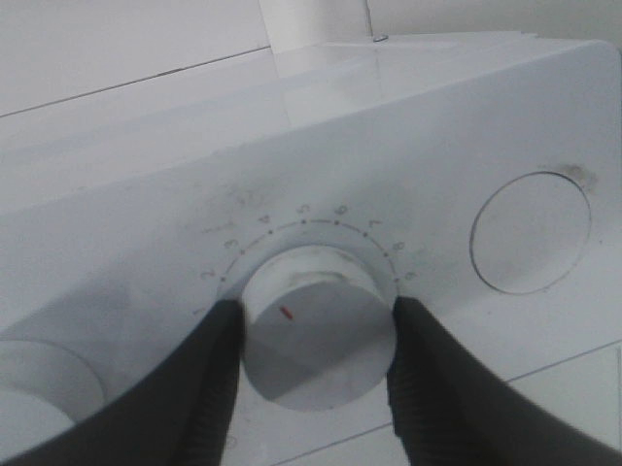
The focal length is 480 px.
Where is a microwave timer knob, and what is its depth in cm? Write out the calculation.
Location: (311, 354)
Edge pixels: (317, 245), (319, 410)
Apparent size = √((319 - 317)² + (410 - 245)²) = 165 px
True size ≈ 3.9 cm
Depth = focal length · true size / apparent size = 480 · 3.9 / 165 = 11.3 cm
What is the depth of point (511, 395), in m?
0.080
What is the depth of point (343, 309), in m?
0.108
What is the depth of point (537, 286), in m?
0.137
